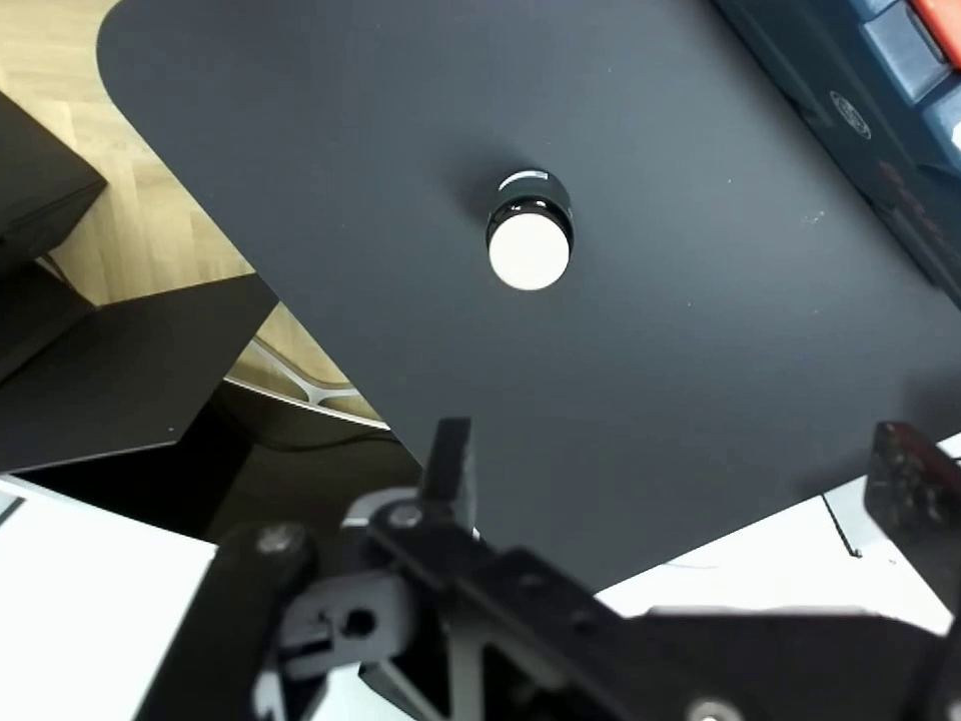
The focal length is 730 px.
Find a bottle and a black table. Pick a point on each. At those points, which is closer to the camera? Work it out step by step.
Bottle: at (533, 196), depth ≈ 52.2 cm
Black table: at (694, 382), depth ≈ 68.5 cm
Comparison: 52.2 < 68.5
Answer: bottle
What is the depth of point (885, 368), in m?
0.677
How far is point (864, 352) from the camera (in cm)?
67.0
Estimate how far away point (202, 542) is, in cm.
128.7
